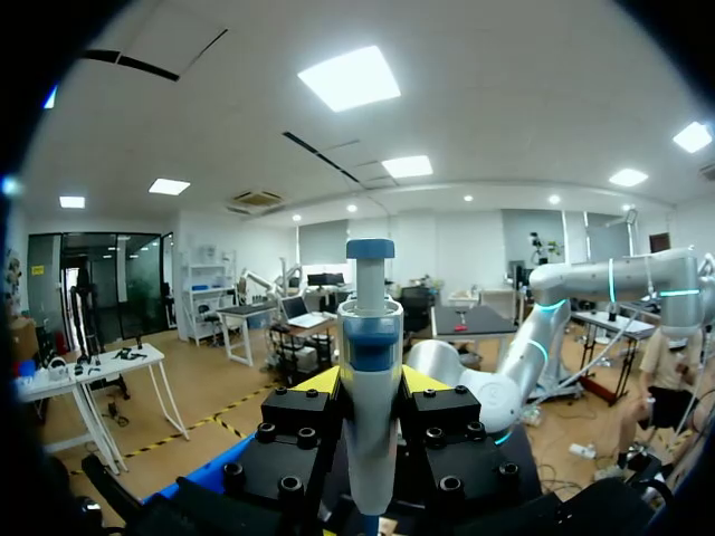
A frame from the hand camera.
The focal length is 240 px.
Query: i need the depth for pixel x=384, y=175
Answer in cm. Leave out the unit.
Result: 329.7
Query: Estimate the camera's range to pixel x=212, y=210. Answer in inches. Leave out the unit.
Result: 154.7
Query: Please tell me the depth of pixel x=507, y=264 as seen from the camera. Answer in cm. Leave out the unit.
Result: 466.5
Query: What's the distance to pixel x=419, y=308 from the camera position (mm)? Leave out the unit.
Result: 3293
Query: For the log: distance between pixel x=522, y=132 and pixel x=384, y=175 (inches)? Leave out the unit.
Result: 81.9
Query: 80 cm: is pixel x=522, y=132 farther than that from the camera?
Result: yes
